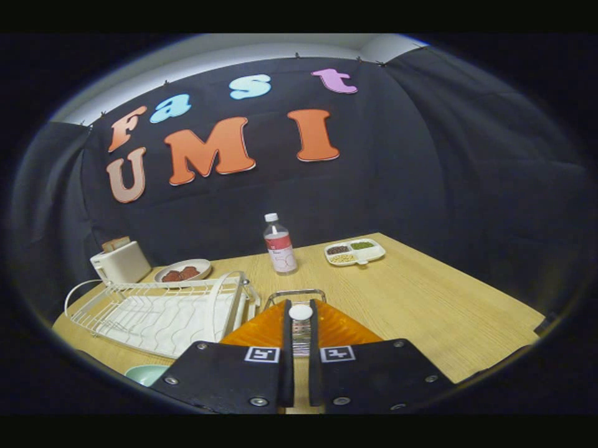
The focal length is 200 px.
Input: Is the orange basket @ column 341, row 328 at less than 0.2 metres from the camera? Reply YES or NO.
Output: YES
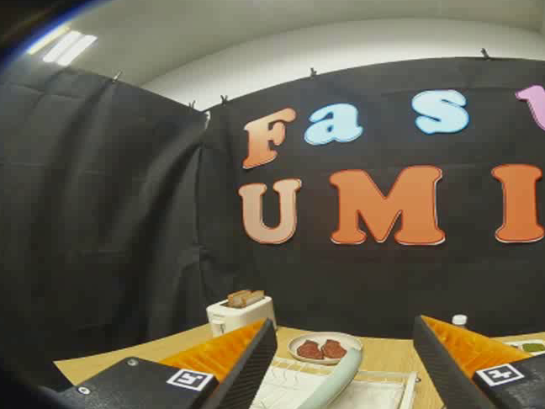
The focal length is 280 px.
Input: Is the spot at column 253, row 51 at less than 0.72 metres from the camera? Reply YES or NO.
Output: NO
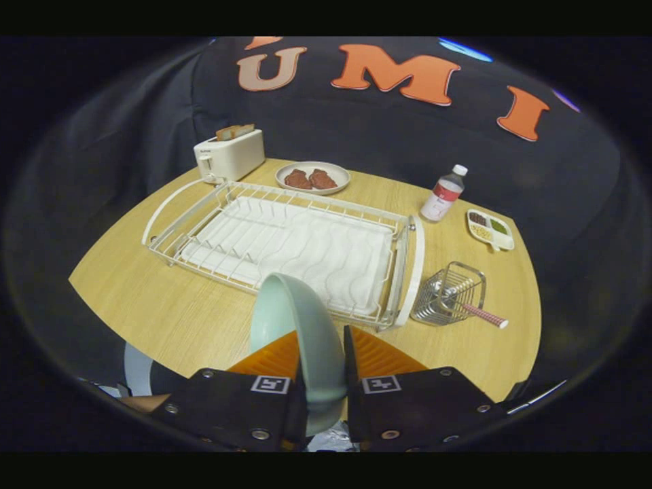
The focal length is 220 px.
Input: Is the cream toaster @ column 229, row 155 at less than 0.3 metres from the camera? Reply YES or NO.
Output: NO
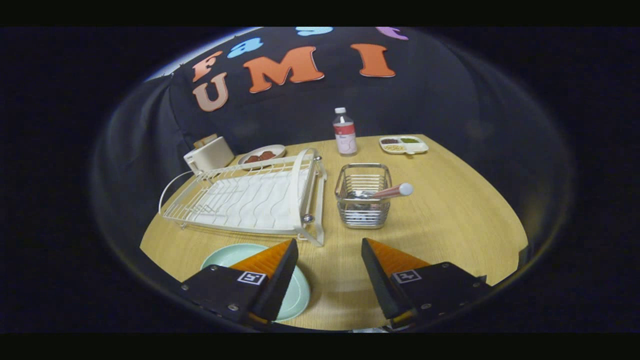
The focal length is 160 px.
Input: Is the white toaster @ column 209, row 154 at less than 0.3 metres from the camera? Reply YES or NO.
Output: NO
